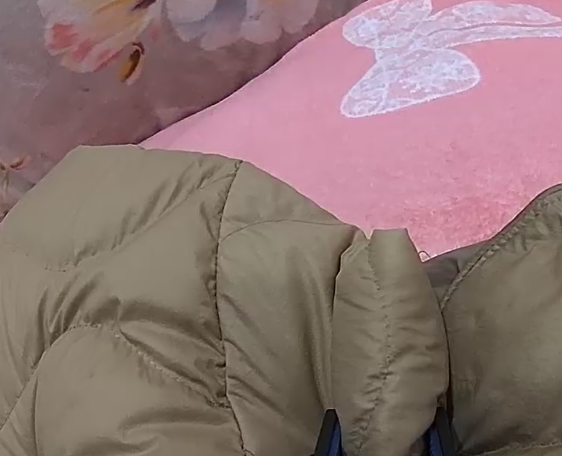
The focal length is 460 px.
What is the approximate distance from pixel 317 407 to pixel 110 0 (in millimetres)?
521

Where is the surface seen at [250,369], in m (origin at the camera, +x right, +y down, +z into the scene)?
(-0.008, 0.035, 0.113)

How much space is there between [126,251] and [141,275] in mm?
13

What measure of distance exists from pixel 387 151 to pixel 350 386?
190mm

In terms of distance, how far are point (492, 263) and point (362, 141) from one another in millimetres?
191

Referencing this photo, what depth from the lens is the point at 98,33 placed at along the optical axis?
0.493 m

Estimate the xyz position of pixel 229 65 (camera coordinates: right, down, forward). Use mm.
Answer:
(-73, -208, 568)

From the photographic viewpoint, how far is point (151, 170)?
0.160 m

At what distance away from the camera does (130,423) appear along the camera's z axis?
10.7 cm

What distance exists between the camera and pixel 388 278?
10.9cm

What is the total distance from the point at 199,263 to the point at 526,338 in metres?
0.088

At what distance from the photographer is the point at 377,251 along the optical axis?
11.5 centimetres

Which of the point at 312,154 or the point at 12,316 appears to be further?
the point at 312,154

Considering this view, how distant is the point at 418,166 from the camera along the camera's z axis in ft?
0.788

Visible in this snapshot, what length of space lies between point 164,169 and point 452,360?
113 mm

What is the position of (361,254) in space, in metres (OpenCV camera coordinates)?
(0.021, 0.007, 0.119)

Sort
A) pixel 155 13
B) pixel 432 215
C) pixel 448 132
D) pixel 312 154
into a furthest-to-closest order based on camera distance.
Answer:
1. pixel 155 13
2. pixel 312 154
3. pixel 448 132
4. pixel 432 215

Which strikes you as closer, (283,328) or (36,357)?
(283,328)

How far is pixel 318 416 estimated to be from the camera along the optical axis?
0.357 feet

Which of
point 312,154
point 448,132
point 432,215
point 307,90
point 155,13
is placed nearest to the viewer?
point 432,215

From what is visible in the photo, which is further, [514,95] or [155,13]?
[155,13]

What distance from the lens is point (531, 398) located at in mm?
86

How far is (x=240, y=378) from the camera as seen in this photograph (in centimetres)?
11.3
